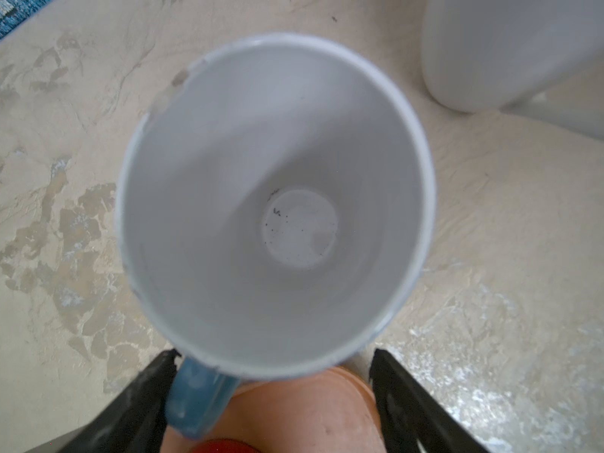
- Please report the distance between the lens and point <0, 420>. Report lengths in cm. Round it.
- 18 cm
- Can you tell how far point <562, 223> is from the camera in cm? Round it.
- 15 cm
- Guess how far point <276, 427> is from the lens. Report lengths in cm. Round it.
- 15 cm
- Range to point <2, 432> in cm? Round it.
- 18 cm
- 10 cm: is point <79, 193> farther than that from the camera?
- yes
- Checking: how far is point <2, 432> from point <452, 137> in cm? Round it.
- 38 cm
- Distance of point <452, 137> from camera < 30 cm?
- yes
